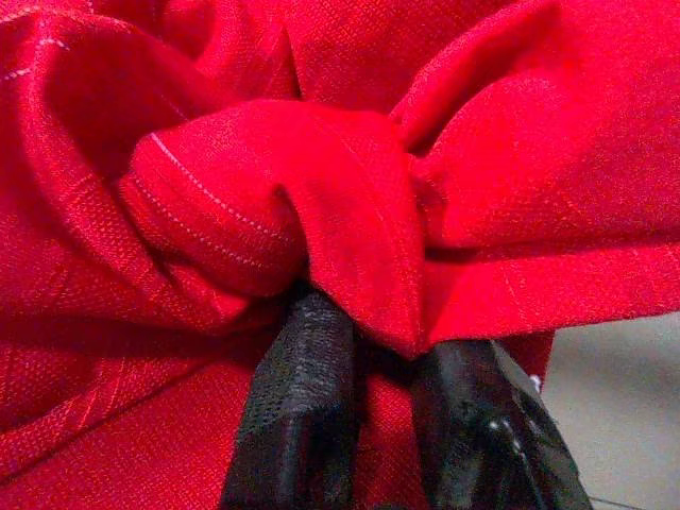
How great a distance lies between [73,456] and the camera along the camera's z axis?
3.27 inches

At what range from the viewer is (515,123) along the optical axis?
64 millimetres

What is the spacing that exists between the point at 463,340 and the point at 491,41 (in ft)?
0.154

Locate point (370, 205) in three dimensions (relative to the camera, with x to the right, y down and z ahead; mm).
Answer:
(4, -8, 67)

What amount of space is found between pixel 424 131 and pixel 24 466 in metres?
0.097

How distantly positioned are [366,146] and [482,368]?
1.56 inches

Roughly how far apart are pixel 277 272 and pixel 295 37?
0.048 m

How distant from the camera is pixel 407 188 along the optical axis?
7.0cm

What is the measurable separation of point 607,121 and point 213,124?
5.9 centimetres

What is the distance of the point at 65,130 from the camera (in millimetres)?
65

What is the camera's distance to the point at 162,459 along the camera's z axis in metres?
0.085

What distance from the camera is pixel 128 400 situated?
0.085 metres

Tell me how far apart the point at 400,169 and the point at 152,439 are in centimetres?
7.1

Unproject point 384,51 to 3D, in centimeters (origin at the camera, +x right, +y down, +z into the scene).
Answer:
(0.8, -4.0, 8.3)

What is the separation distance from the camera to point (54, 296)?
0.068m

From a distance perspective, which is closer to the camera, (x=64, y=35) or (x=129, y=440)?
(x=64, y=35)

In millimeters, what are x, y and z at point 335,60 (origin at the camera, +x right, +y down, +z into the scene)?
(-2, -39, 85)

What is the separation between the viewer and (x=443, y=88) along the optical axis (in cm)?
7.1

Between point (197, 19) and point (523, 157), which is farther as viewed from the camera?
point (197, 19)

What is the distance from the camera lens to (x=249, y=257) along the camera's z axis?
0.226ft
